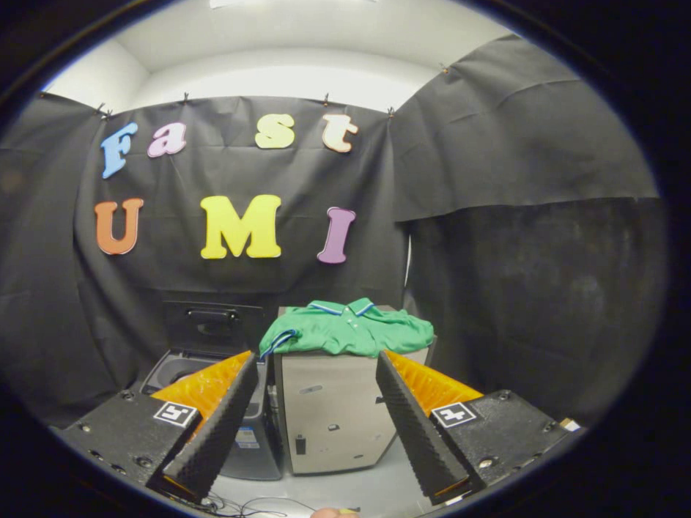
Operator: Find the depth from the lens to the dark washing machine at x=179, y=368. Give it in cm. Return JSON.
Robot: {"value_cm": 57.3}
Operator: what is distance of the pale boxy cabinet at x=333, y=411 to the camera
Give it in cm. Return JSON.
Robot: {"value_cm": 50.1}
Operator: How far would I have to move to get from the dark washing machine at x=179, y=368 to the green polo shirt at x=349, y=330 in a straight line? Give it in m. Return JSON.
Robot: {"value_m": 0.619}
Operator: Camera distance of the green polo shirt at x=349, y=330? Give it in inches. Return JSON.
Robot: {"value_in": 22.0}
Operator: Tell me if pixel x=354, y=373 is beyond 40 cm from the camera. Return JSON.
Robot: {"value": true}
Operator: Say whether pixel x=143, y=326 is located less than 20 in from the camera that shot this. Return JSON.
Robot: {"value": false}
